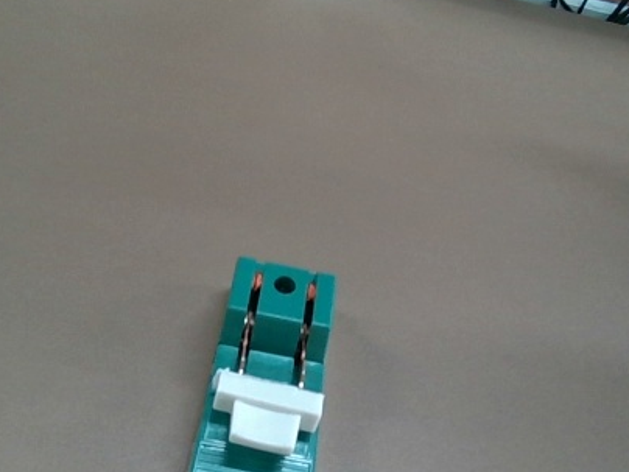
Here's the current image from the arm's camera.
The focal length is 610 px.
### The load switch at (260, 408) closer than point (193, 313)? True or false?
True

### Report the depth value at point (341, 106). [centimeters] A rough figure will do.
About 40 centimeters from the camera.

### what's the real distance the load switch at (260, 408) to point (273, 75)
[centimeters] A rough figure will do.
Somewhere around 27 centimeters.

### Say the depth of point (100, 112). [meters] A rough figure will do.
I'd estimate 0.35 meters.

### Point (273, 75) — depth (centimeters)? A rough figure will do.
About 41 centimeters from the camera.

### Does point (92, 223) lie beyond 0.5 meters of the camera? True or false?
False

